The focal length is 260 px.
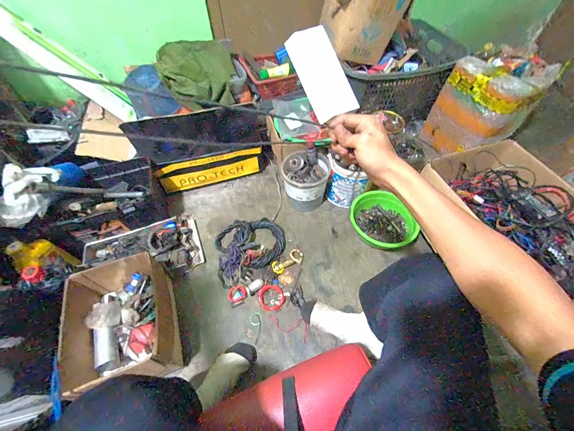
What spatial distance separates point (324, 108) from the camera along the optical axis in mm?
941

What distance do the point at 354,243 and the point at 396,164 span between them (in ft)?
1.957

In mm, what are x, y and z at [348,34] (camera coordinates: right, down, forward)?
(223, -656, 934)

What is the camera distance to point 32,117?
81.8 centimetres

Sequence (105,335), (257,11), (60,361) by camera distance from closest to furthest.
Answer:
(60,361) → (105,335) → (257,11)

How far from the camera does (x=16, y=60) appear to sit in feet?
2.594

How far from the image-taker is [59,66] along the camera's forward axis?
80.0cm

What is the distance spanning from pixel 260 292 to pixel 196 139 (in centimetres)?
60.5

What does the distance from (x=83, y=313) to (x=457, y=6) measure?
1669mm

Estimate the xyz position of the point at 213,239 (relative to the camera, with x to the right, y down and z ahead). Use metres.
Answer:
(-0.263, 0.085, 0.926)

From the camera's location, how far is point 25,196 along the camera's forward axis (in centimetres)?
64.1

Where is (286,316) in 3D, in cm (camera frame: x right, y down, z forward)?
(-0.1, 30.0, 76.8)

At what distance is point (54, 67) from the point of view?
0.793m

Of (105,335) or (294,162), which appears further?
(294,162)

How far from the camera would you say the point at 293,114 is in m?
0.933

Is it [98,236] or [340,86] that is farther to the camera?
[340,86]

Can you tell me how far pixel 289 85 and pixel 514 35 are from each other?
820 millimetres

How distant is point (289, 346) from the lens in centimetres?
72.3

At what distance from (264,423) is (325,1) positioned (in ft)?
4.153

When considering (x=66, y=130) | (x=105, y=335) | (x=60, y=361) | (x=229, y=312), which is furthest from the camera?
(x=66, y=130)

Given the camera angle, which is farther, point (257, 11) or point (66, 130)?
point (257, 11)

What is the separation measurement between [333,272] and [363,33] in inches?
33.68

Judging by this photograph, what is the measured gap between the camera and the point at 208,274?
843 mm
